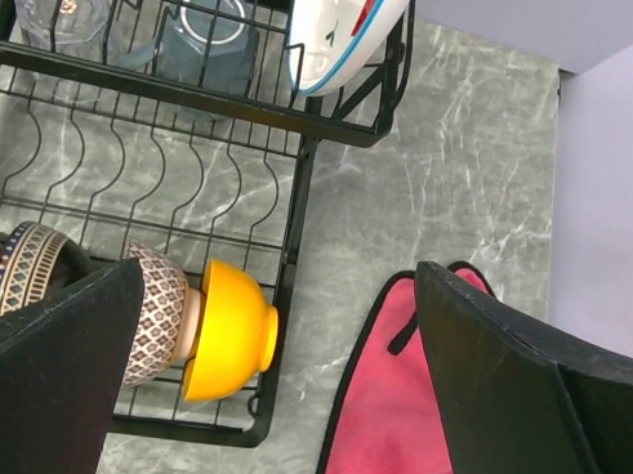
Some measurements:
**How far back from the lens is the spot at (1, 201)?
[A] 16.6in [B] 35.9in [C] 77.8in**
A

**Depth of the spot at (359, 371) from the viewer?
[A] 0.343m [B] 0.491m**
B

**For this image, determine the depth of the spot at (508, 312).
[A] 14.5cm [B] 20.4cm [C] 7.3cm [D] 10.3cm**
D

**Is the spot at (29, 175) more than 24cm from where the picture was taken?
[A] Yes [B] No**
A

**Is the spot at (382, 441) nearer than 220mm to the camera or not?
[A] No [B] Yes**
A

